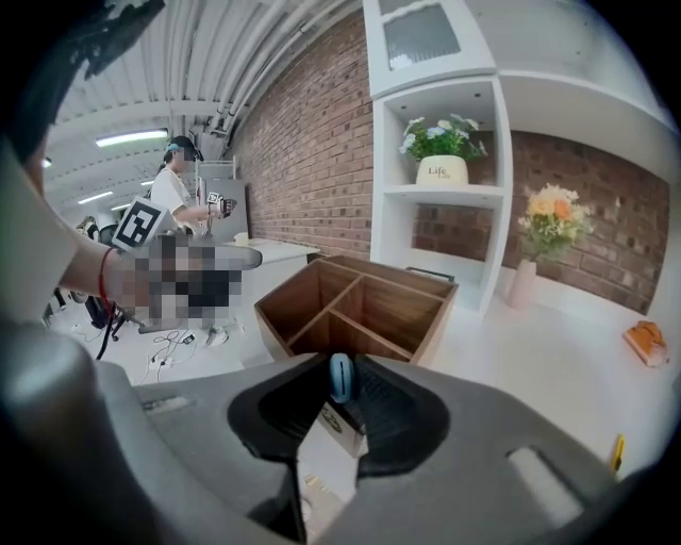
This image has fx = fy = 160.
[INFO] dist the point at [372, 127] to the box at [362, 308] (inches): 33.5
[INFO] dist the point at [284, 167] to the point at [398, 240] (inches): 48.2
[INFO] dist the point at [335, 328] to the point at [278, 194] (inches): 59.0
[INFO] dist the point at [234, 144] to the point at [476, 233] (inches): 141.5
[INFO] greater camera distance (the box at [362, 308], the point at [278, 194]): point at [278, 194]
